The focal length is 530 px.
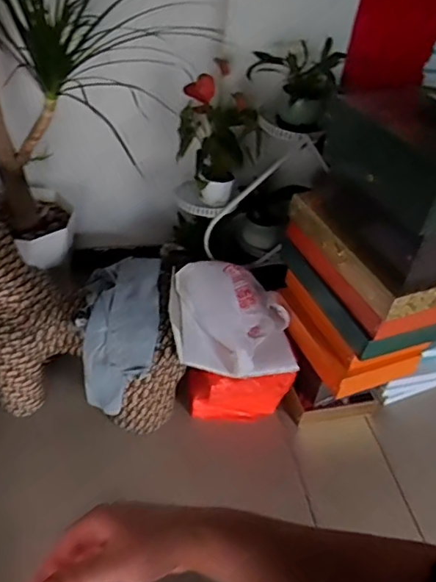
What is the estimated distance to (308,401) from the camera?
1.775m

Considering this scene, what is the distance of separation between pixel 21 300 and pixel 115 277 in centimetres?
27.3

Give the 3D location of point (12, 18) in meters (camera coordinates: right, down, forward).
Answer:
(-0.527, -0.700, 1.325)

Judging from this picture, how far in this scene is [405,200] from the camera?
4.041 ft

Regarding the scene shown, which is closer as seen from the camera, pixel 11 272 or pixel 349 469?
pixel 11 272

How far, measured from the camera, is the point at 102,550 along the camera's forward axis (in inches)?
17.43

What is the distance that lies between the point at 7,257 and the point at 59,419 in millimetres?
665

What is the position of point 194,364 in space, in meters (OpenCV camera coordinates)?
(-0.069, 0.213, 1.559)

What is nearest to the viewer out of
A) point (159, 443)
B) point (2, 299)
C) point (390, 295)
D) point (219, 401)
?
point (390, 295)

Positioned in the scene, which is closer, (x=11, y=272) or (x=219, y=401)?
(x=11, y=272)

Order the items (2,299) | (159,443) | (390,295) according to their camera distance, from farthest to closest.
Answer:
(159,443), (2,299), (390,295)

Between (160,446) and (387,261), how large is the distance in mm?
1079

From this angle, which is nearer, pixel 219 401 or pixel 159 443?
pixel 219 401

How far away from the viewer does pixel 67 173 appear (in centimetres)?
184.0

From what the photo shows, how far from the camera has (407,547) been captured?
46.9 centimetres

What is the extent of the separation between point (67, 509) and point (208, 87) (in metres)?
1.412

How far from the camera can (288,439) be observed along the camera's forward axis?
1.809 m

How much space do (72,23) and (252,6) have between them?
0.522m

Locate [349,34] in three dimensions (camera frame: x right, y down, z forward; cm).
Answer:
(40.7, -79.0, 161.7)

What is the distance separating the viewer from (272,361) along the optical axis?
172.2 cm

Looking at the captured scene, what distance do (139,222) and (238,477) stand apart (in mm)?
964

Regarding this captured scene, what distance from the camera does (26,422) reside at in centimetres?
177.5

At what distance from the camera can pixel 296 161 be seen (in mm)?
1691
